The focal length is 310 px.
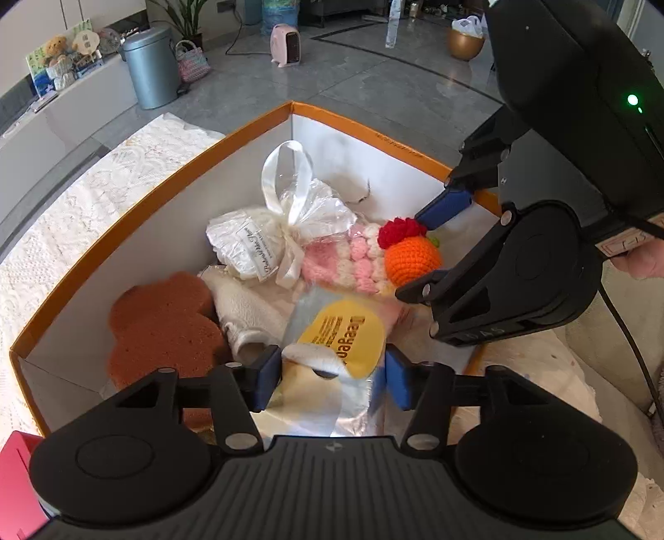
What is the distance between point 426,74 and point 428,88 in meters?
0.225

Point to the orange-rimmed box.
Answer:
[158, 195]

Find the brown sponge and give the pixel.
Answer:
[162, 329]

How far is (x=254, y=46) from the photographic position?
1497mm

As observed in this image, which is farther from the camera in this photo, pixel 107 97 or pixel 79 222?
pixel 107 97

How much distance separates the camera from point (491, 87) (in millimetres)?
1437

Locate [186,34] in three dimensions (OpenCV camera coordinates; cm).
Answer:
(-75.8, -126.5, 110.0)

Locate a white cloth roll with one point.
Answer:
[245, 315]

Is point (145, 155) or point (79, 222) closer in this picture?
point (79, 222)

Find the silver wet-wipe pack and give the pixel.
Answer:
(333, 333)

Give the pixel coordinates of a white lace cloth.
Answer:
[84, 200]

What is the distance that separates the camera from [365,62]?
4.652ft

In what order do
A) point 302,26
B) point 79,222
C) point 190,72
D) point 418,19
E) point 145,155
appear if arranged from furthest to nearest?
point 418,19, point 302,26, point 190,72, point 145,155, point 79,222

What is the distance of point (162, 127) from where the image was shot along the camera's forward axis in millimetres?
325

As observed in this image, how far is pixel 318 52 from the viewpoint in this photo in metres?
1.471

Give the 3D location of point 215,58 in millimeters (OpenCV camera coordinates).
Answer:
(-697, -1310, 1413)

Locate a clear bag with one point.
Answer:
(265, 232)

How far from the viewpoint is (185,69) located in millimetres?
1109

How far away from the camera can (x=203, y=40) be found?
137.7 cm

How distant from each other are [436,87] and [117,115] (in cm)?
159.3

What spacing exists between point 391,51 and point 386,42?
0.219m

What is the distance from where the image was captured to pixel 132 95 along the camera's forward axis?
1.055m

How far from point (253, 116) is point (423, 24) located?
2573 mm
